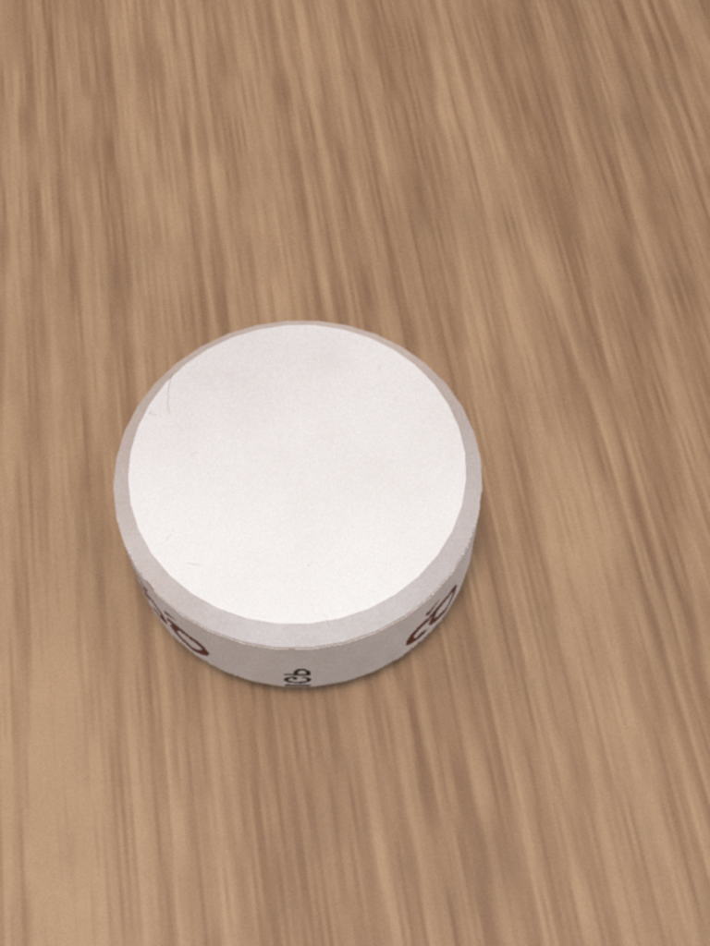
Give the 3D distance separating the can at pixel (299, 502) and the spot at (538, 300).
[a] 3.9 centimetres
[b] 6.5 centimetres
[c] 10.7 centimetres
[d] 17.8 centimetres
[c]
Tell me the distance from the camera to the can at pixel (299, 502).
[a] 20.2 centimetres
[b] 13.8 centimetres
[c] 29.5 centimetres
[c]
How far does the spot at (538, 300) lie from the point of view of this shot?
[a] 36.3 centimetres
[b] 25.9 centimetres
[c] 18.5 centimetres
[a]
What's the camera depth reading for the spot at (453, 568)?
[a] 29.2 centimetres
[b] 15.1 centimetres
[a]
